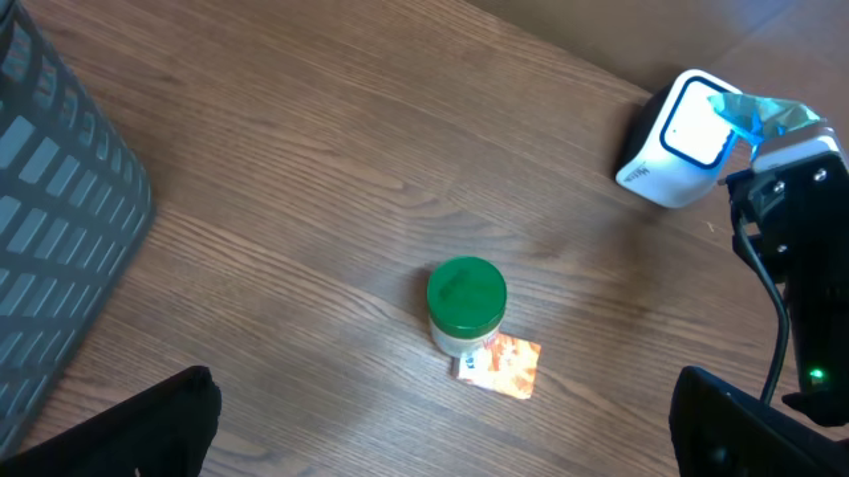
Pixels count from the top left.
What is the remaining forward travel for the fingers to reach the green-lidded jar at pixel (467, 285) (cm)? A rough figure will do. ~23 centimetres
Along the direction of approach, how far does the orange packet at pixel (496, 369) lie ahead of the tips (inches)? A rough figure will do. ~9 inches
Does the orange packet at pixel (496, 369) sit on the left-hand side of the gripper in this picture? No
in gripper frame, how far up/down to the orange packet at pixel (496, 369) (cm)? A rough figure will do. Down by 21 centimetres
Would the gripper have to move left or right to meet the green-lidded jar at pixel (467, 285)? Right
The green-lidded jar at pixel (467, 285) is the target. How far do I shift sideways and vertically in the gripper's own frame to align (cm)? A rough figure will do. Right by 3 centimetres and down by 12 centimetres
